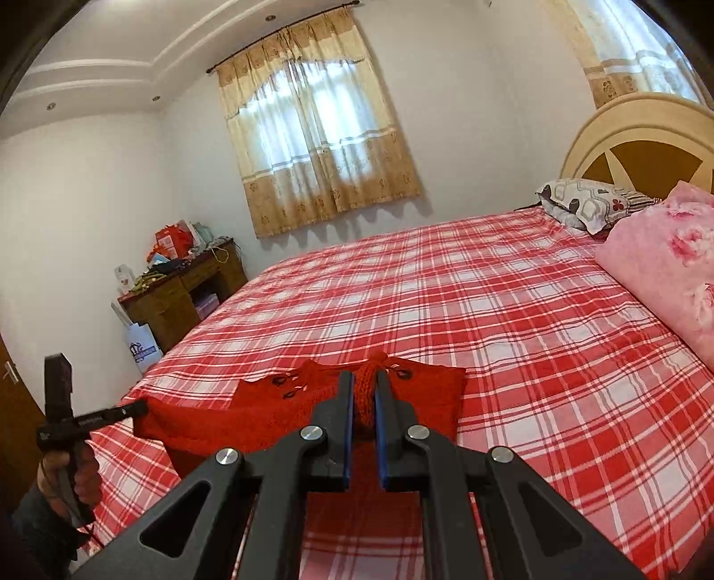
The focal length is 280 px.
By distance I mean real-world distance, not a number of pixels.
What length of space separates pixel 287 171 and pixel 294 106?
59.2 centimetres

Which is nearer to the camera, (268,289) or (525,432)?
(525,432)

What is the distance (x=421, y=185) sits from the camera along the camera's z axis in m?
1.939

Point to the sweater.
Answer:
[267, 410]

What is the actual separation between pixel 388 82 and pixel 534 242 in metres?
1.777

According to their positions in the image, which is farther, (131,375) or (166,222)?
(166,222)

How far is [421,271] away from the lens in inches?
32.21

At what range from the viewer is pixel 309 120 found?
1795 millimetres

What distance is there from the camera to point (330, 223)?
2240 millimetres

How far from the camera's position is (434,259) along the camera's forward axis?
87.3cm

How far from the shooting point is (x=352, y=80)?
5.214ft

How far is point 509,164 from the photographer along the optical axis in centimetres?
168.0

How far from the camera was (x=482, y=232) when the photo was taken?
1002mm

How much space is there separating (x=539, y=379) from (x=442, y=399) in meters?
0.151

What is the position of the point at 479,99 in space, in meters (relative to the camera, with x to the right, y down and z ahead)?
(0.918, -1.595, 1.483)

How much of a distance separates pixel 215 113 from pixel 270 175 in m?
0.986

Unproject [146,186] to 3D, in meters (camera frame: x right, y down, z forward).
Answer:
(-2.076, -1.193, 1.874)

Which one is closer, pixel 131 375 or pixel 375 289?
pixel 375 289
